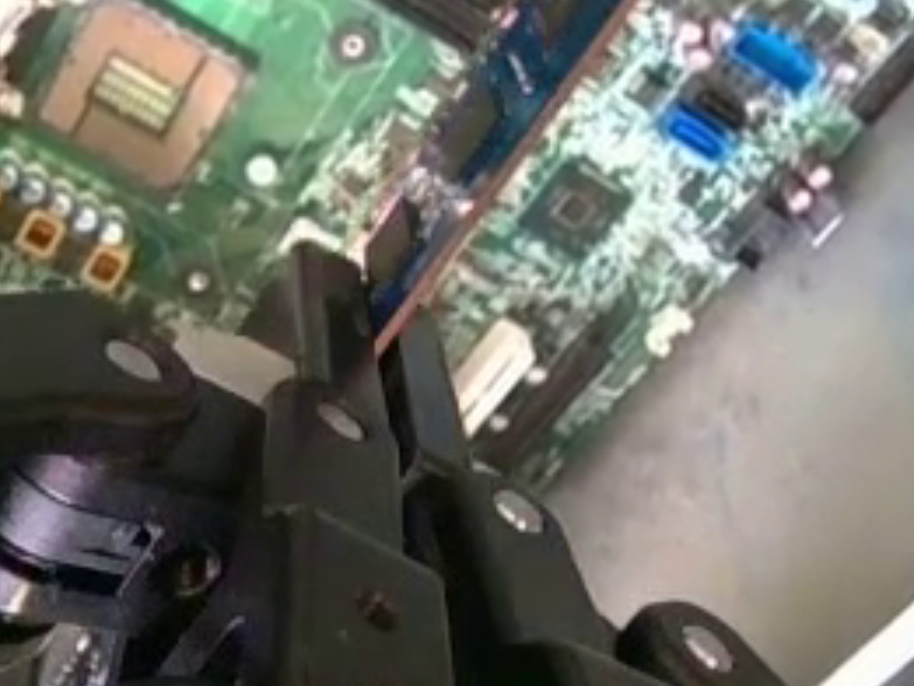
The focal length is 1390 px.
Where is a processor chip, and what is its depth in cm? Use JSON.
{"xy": [138, 96], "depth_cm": 33.8}
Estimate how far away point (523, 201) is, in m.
0.355
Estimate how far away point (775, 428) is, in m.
0.328
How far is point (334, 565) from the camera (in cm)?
9.5
